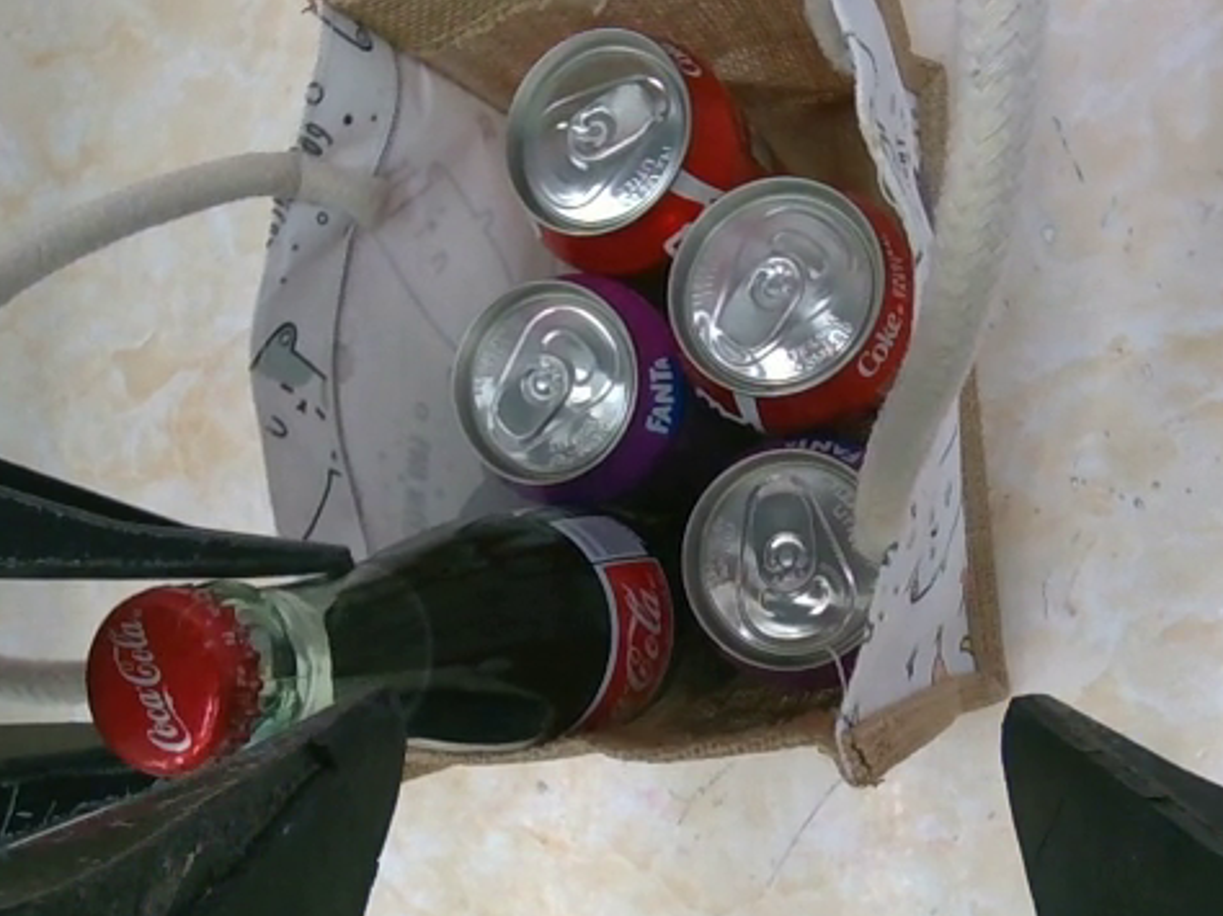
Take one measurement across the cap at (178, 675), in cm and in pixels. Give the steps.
Actual size: about 2.7 cm
Edges: (93, 719), (250, 640)
Size in the image = sqrt((250 - 93)^2 + (719 - 640)^2) = 176 px
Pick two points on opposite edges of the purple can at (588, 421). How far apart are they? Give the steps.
Actual size: about 6.1 cm
Edges: (522, 288), (625, 495)
Size in the image = sqrt((625 - 522)^2 + (495 - 288)^2) = 231 px
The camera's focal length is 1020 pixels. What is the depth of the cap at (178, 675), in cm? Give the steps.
Distance from the camera = focal length * actual size / size in the image = 1020 * 2.7 / 176 = 15.6 cm
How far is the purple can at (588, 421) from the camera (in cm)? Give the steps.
Distance from the camera = focal length * actual size / size in the image = 1020 * 6.1 / 231 = 26.9 cm
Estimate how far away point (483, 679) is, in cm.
20.3
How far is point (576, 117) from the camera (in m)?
0.264
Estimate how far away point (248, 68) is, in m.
0.450
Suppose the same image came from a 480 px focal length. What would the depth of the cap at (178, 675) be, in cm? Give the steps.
Distance from the camera = focal length * actual size / size in the image = 480 * 2.7 / 176 = 7.4 cm
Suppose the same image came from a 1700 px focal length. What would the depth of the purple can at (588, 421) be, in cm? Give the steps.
Distance from the camera = focal length * actual size / size in the image = 1700 * 6.1 / 231 = 44.9 cm
